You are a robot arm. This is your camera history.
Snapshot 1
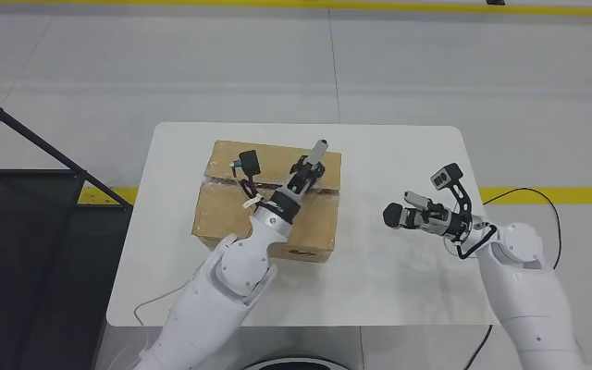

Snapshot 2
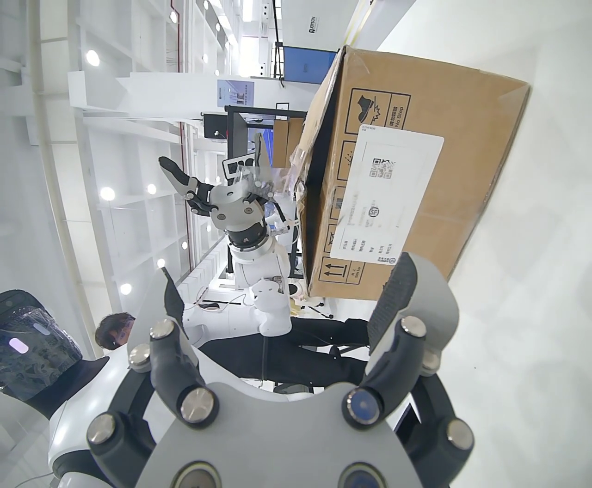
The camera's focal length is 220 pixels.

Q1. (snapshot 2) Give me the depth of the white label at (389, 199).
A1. Approximately 223 millimetres

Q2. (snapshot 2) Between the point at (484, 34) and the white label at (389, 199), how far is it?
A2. Approximately 204 millimetres

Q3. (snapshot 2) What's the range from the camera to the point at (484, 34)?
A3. Approximately 204 millimetres

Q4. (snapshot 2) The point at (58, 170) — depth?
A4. Approximately 3529 millimetres

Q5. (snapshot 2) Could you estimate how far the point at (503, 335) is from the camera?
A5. Approximately 191 millimetres

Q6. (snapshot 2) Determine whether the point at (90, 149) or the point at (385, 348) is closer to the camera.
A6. The point at (385, 348)

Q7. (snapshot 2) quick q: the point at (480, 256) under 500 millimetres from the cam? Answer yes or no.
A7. Yes

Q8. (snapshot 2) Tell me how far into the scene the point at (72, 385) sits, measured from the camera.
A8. Approximately 388 millimetres

